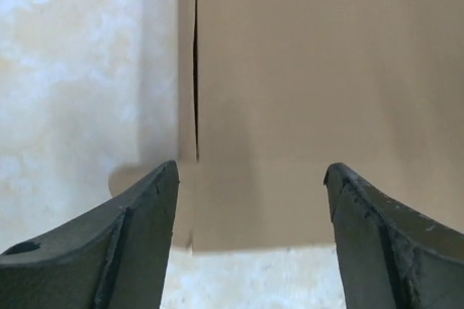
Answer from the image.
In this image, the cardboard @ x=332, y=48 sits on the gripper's right.
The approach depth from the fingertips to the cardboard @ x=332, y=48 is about 15cm.
